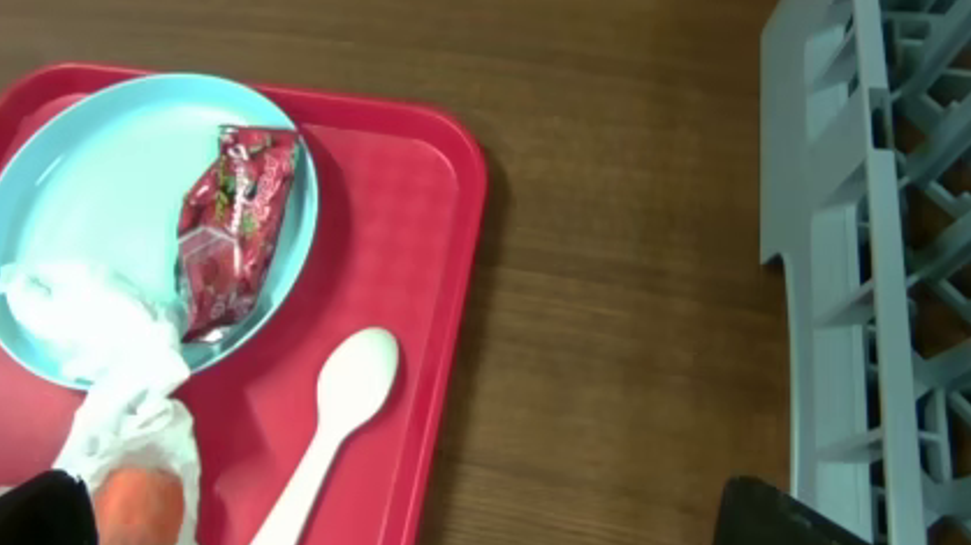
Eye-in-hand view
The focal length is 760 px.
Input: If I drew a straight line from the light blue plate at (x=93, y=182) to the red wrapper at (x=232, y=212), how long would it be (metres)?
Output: 0.096 metres
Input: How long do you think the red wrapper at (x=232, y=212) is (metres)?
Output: 0.116 metres or so.
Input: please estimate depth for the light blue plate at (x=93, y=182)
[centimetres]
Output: Somewhere near 42.3 centimetres.
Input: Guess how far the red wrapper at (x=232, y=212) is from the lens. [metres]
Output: It's roughly 0.386 metres from the lens.
